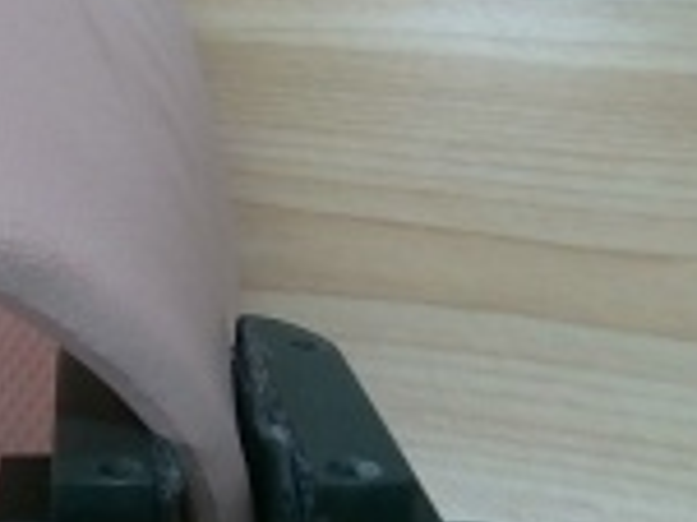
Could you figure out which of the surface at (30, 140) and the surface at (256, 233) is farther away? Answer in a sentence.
The surface at (256, 233) is deeper.
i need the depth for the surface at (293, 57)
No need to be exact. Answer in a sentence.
That's 18 centimetres.
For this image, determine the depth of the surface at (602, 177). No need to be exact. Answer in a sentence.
The camera is 17 centimetres from the surface at (602, 177).
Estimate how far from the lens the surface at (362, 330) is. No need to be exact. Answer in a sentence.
It's roughly 16 centimetres from the lens.
